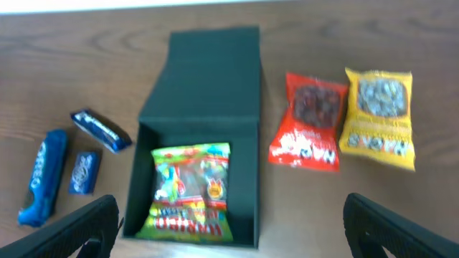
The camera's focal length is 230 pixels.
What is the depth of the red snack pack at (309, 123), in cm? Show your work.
Actual size ~ 15.8 cm
Endpoints: (302, 167), (318, 79)
Size in pixels = sqrt((318 - 302)**2 + (167 - 79)**2) = 89 px
Depth = focal length * actual size / size in pixels = 230 * 15.8 / 89 = 40.8 cm
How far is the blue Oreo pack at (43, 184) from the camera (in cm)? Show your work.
Actual size ~ 17.8 cm
Endpoints: (30, 226), (61, 130)
Size in pixels = sqrt((61 - 30)**2 + (226 - 130)**2) = 101 px
Depth = focal length * actual size / size in pixels = 230 * 17.8 / 101 = 40.5 cm
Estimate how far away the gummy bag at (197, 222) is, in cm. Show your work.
Actual size ~ 12.8 cm
Endpoints: (146, 220), (227, 224)
Size in pixels = sqrt((227 - 146)**2 + (224 - 220)**2) = 81 px
Depth = focal length * actual size / size in pixels = 230 * 12.8 / 81 = 36.3 cm
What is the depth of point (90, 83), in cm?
52.2
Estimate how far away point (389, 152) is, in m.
0.370
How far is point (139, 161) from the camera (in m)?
0.383
